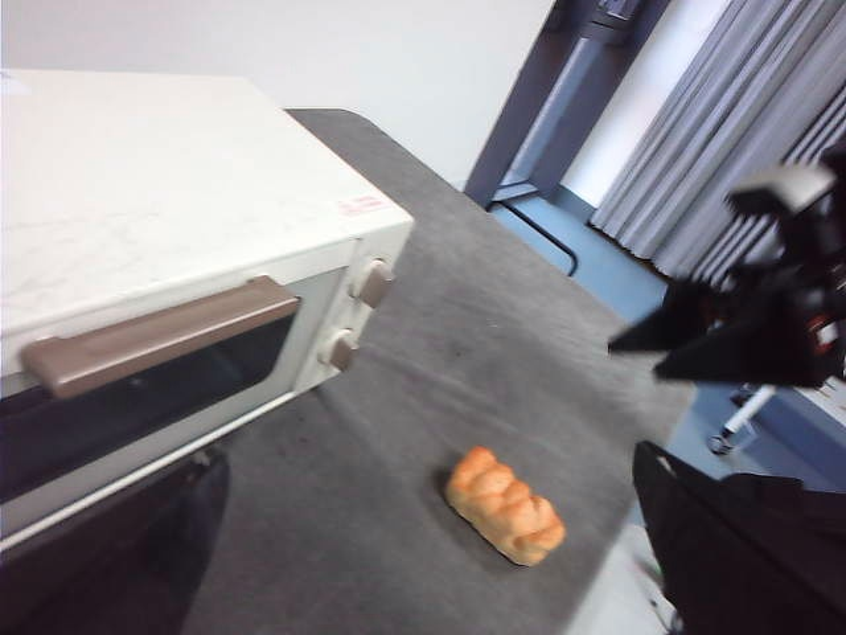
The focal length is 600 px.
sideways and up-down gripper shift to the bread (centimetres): right by 6.0, down by 25.6
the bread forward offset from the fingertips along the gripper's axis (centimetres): 31.5
